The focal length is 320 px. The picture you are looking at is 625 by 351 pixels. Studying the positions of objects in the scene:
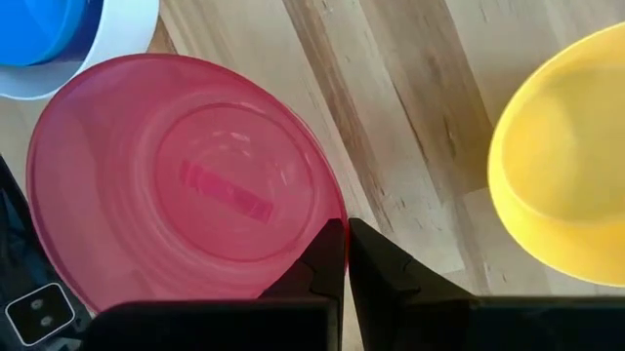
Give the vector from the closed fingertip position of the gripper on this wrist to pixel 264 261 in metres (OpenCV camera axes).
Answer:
(-0.036, 0.019, 0.031)

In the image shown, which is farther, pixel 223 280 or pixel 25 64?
pixel 25 64

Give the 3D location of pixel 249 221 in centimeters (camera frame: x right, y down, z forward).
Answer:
(-3.2, 2.0, 14.0)

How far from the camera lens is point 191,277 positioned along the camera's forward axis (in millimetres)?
144

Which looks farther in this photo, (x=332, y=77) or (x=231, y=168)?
(x=332, y=77)

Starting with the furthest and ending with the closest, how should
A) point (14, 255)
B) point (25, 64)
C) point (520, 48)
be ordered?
point (14, 255), point (25, 64), point (520, 48)

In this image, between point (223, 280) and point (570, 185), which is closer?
point (223, 280)

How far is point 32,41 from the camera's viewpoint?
230mm

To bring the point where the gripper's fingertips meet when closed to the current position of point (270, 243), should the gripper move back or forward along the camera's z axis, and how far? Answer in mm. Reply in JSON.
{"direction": "forward", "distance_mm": 29}

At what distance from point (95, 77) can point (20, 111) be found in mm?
268

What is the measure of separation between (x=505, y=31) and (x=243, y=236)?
0.587 ft

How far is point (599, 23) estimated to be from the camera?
0.166 metres

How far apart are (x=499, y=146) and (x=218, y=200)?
0.480 feet

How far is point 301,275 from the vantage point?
0.066 m

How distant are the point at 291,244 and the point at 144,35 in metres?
0.191

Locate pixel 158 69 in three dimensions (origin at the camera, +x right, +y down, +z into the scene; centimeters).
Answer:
(-5.6, -3.7, 10.9)

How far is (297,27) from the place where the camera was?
207 millimetres

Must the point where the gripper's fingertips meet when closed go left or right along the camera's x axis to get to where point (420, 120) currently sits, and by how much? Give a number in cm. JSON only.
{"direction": "right", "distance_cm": 5.1}

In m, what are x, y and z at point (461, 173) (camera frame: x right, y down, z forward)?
(0.088, -0.002, 0.200)

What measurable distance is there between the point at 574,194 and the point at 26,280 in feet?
1.462

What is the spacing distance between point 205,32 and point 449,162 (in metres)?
0.189

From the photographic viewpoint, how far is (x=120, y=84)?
11.0 cm

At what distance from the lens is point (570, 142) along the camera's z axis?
0.583 ft

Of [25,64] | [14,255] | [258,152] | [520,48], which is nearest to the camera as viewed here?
[258,152]

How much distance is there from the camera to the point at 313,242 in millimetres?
85

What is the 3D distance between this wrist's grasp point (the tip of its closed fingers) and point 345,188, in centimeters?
11.4

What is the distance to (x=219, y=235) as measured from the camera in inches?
5.68
